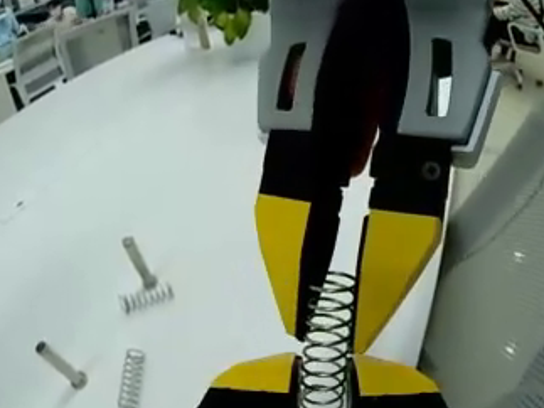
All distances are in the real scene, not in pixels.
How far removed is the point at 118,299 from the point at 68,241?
136 millimetres

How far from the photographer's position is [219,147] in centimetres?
51.2

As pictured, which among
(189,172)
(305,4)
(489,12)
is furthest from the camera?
(189,172)

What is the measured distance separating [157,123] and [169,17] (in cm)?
115.7

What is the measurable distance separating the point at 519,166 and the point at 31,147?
86.0 centimetres

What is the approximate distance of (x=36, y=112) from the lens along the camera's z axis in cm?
85.7

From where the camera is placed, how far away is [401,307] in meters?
0.270

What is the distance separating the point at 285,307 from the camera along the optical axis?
11.2 centimetres

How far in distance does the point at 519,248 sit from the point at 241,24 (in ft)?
2.487

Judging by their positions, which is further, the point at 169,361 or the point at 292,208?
the point at 169,361

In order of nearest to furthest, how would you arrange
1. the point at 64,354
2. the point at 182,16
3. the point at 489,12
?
the point at 489,12, the point at 64,354, the point at 182,16

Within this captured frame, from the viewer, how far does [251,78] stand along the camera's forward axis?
74.0 cm

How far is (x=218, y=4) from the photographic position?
0.724 metres

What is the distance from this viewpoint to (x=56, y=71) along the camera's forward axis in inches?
97.94

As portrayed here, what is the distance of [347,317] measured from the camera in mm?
116

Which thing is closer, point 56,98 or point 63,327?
point 63,327

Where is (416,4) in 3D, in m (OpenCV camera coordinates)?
(0.045, -0.066, 0.096)

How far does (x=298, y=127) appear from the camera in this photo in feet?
0.372

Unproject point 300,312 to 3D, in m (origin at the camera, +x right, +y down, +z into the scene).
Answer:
(0.009, 0.035, 0.111)

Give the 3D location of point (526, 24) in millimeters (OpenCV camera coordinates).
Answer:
(1988, -1464, 2047)

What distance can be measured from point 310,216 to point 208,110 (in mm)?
563

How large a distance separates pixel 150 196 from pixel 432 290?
34.6 cm
